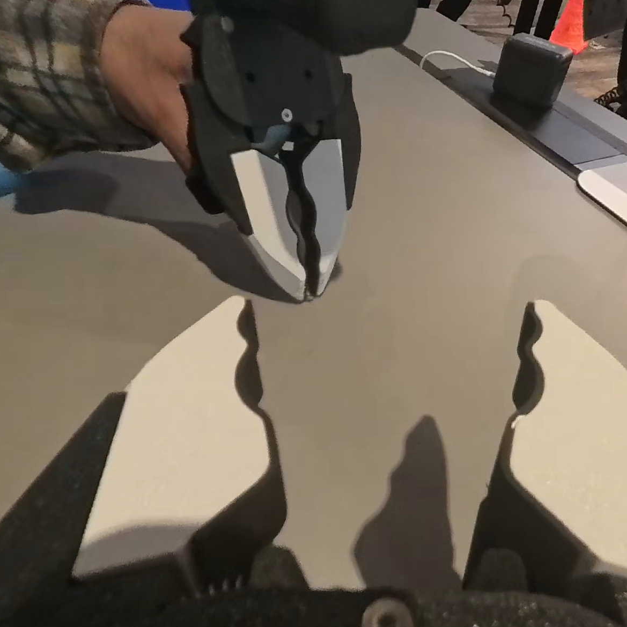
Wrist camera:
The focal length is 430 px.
Query: Determine whether the spot at [369, 392] is located at a distance greater than 30 cm from the camera.
Result: No.
Query: Estimate the distance between the camera and the spot at [410, 374]. Tell me briefly.
Result: About 24.0 cm from the camera.
Query: Compute the norm of the vector from the spot at [410, 374] to the spot at [452, 435]. Answer in a sentence.
Result: That's roughly 4.3 cm.
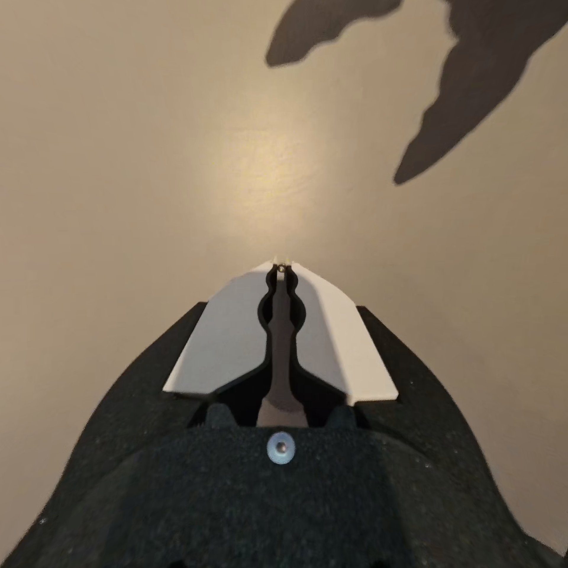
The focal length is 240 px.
Query: Determine whether the spot at [387, 56] is located at a distance greater than 22 cm from the camera.
Result: No.
Query: Estimate the distance between the camera and the spot at [269, 231]. Tell me briefly.
Result: About 14.2 cm from the camera.
Query: Compute the norm of the vector from the spot at [387, 56] to the spot at [160, 46]. Answer in a sentence.
Result: That's roughly 12.0 cm.
